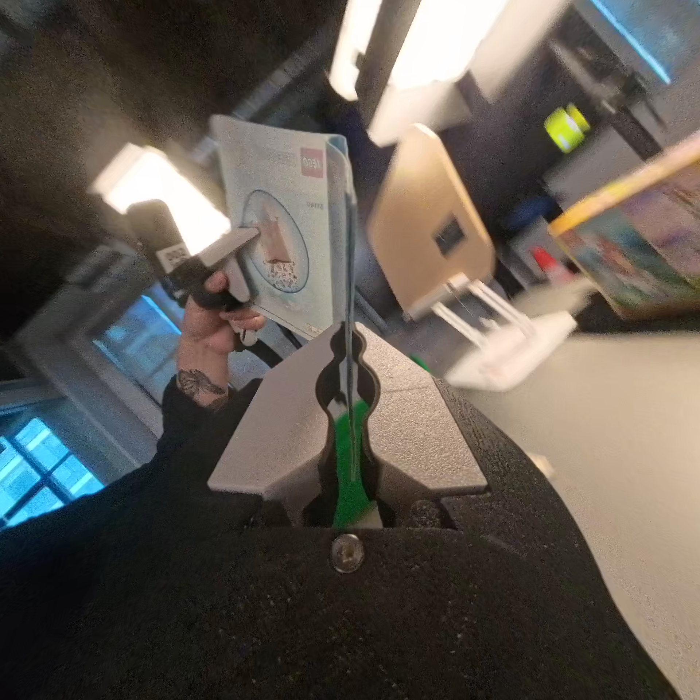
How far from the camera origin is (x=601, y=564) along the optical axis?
184mm

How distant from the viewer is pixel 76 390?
2826 millimetres

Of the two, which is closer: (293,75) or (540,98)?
(540,98)

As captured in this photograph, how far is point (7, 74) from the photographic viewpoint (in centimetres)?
155.5

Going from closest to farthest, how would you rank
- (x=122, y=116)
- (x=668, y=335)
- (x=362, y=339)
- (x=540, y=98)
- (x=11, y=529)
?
1. (x=362, y=339)
2. (x=668, y=335)
3. (x=11, y=529)
4. (x=540, y=98)
5. (x=122, y=116)

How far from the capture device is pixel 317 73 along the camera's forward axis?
7.594 feet

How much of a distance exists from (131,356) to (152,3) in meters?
2.795

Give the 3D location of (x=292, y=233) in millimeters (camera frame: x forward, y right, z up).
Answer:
(233, -46, 92)

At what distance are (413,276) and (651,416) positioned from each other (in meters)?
0.400

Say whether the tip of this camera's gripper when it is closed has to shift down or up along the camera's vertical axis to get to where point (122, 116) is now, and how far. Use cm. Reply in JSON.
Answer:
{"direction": "up", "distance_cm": 158.5}

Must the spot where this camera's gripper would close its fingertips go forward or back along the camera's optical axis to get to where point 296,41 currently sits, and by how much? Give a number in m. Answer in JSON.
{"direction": "forward", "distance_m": 2.049}

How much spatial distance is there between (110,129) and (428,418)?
298.3cm

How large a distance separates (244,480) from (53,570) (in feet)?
1.372

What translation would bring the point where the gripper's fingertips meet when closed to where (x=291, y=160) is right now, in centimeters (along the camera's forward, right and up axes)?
(4.6, -3.9, 11.5)

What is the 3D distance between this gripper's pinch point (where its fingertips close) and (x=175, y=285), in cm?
23.5

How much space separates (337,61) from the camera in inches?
14.98

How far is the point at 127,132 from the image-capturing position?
82.59 inches

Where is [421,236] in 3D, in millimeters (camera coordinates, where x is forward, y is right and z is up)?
(491, 120, 191)

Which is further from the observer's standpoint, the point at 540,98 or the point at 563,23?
the point at 540,98

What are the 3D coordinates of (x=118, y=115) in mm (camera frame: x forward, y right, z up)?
(1995, -1571, 1596)

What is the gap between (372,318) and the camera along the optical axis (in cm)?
284.8

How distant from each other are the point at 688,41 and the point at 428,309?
4.740 metres

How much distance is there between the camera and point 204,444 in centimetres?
7.4

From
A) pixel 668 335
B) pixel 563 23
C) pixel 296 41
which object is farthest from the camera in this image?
pixel 296 41

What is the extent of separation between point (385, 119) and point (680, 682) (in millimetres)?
524

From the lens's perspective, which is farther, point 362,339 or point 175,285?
point 175,285

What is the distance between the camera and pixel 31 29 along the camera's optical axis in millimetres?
1157
